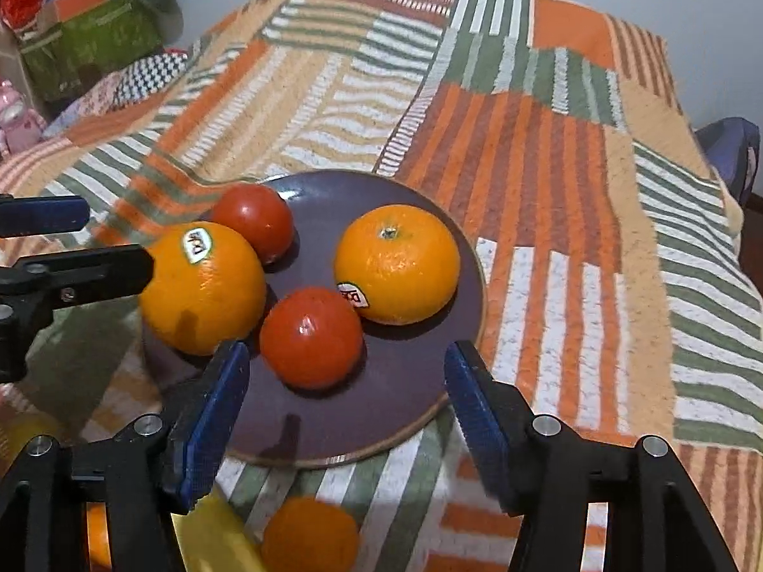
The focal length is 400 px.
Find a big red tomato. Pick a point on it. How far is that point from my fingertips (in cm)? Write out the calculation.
Where the fingertips would meet: pixel (347, 361), depth ≈ 12.9 cm
Big red tomato: pixel (311, 335), depth ≈ 16.5 cm
Forward = object depth − fingertip depth = 16.5 − 12.9 = 3.6 cm
Right of the fingertips ≈ -1.5 cm
Down from the fingertips ≈ -0.1 cm
Straight-line distance = √(forward² + right² + down²) = √(3.6² + (-1.5)² + (-0.1)²) = 3.9 cm
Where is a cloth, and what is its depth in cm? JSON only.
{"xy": [534, 113], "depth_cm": 31.6}
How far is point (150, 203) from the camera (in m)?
0.285
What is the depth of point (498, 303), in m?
0.204
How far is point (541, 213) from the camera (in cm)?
24.7
